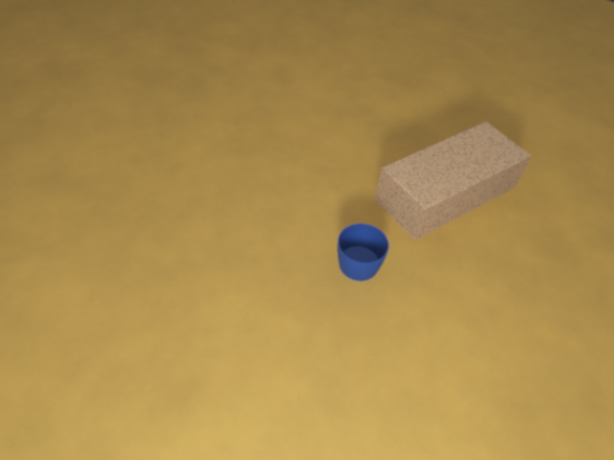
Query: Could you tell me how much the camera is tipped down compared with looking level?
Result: 50°
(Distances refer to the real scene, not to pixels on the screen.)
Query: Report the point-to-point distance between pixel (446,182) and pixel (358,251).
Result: 10.6 centimetres
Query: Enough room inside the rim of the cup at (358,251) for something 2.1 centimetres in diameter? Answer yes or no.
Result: Yes
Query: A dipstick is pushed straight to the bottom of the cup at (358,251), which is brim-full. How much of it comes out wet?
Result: 2.8 centimetres
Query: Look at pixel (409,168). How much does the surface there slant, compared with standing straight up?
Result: 90°
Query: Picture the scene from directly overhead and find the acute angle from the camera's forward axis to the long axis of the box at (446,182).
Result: 54°
